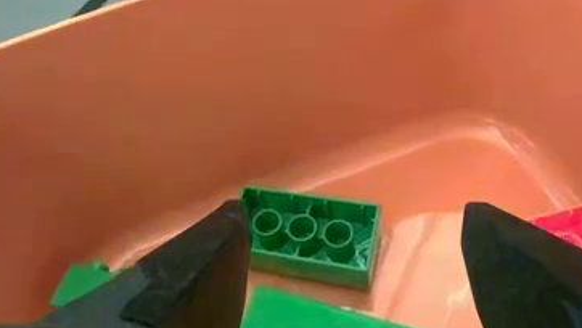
As far as I can tell, the green studded brick near (x=311, y=235) is 22.9 cm from the camera.
The depth of the spot at pixel (x=124, y=126) is 21.7 cm.
The range from the camera to the spot at pixel (x=444, y=129) is 26.9 cm.
The estimated depth of the spot at pixel (x=521, y=258) from the camera is 8.0 cm.
